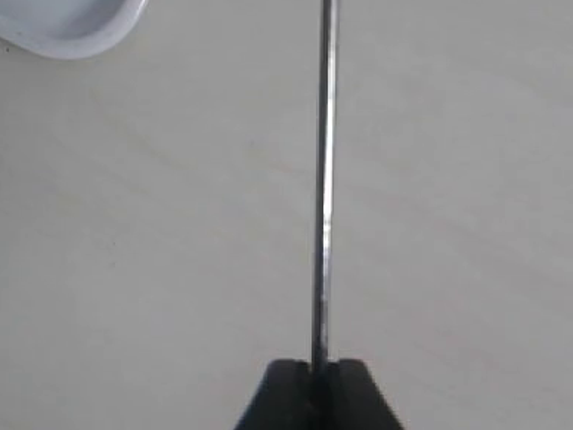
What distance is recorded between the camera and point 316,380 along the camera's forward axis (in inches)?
4.24

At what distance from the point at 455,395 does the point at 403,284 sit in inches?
1.64

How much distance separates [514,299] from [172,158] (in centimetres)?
12.9

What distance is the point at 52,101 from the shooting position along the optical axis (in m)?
0.270

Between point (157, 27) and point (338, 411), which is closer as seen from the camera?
point (338, 411)

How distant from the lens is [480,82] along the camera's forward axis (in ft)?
0.789

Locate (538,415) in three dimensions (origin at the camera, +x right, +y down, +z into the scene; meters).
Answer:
(0.085, 0.068, 0.244)

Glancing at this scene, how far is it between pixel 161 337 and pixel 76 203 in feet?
0.192

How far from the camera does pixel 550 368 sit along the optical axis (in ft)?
0.794

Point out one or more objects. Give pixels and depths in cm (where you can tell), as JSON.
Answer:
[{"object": "table", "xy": [554, 182], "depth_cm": 23.8}, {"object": "skewer", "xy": [324, 108]}]

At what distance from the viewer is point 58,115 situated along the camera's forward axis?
0.887 ft

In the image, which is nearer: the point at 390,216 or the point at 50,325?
the point at 390,216

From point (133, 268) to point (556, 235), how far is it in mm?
149

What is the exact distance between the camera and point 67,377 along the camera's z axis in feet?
0.907

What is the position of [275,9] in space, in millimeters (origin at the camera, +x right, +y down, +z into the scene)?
(-4, -71, 252)

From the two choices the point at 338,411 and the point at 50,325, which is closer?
the point at 338,411

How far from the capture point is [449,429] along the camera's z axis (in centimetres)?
25.0

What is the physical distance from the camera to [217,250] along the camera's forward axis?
262mm
